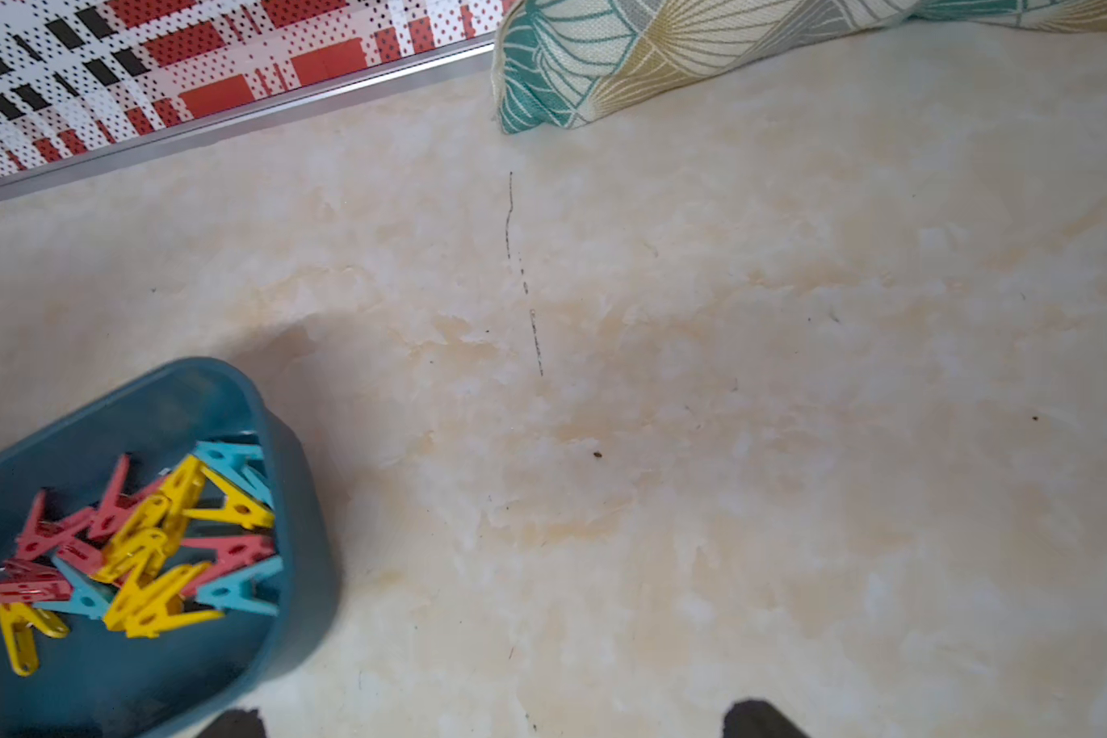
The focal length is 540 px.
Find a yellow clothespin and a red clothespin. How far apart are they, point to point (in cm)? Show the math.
Yellow clothespin: pixel (23, 618), depth: about 33.4 cm
Red clothespin: pixel (237, 551), depth: about 30.7 cm
Difference in the image plane: about 15.2 cm
Depth difference = 33.4 - 30.7 = 2.7 cm
Total distance = sqrt(difference in the image plane^2 + depth difference^2) = sqrt(15.2^2 + 2.7^2) = 15.4 cm
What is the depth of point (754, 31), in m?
0.292
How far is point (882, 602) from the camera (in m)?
0.239
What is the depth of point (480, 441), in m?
0.313
